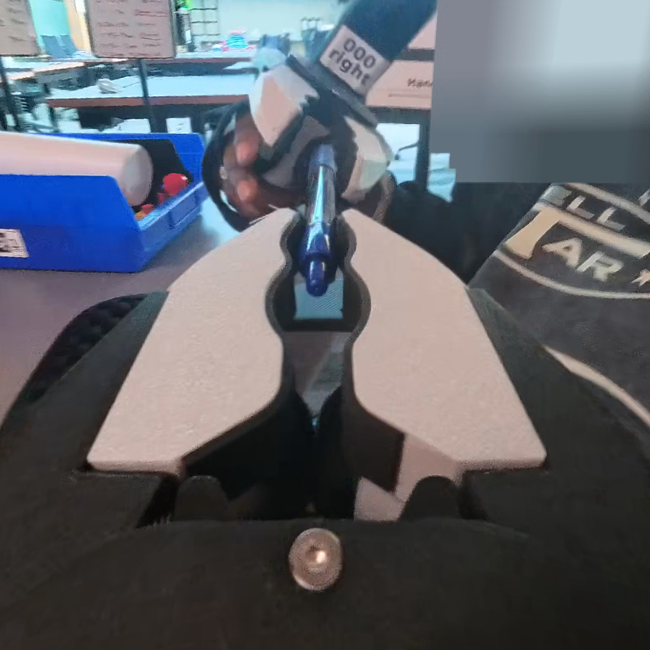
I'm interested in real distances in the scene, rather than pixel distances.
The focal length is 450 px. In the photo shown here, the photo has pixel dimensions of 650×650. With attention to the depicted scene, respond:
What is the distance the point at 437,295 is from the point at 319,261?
0.04 meters

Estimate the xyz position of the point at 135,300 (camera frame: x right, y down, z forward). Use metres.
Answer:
(-0.152, -0.024, 0.362)

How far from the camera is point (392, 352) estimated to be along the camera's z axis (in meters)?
0.08

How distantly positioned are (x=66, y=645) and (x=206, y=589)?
0.044ft

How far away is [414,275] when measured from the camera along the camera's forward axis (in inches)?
3.87

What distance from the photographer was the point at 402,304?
3.57 inches

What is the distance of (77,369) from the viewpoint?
7.9 centimetres

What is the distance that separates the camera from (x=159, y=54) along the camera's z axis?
1295mm

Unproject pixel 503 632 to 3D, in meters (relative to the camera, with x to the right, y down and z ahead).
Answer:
(0.017, 0.029, 0.050)

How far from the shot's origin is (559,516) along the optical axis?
0.204 feet

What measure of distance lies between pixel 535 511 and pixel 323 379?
0.827 feet

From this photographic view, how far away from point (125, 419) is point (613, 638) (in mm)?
64

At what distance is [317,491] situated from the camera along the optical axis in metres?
0.25

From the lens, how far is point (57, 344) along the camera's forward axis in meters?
0.31

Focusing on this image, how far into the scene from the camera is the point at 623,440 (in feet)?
0.23

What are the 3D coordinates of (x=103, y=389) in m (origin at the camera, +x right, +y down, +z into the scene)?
(-0.036, 0.009, 0.076)
